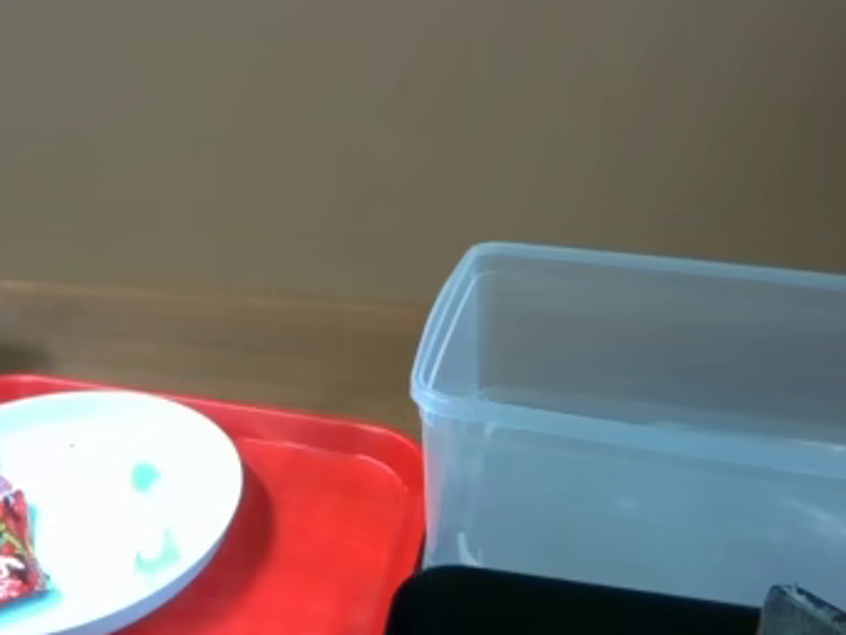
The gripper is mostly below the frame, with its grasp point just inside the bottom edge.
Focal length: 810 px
How far is it from the fingertips to the plate at (122, 465)? Roughly is fine. Reply in plain English. From the end effector fingertips to the plate at (122, 465) it is 357 mm.
